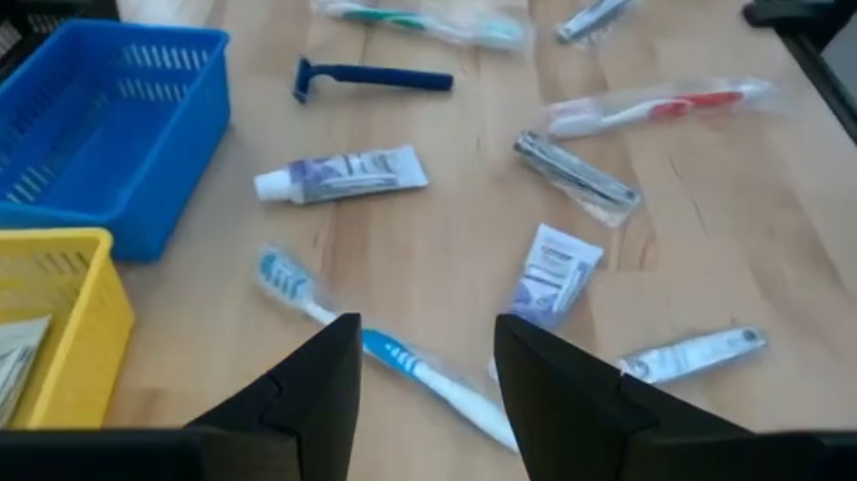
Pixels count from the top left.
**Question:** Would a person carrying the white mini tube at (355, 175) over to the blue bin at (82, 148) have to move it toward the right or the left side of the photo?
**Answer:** left

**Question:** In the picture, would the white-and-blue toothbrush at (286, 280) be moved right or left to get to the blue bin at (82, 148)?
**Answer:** left

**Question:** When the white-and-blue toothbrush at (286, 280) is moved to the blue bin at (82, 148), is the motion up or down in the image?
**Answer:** up

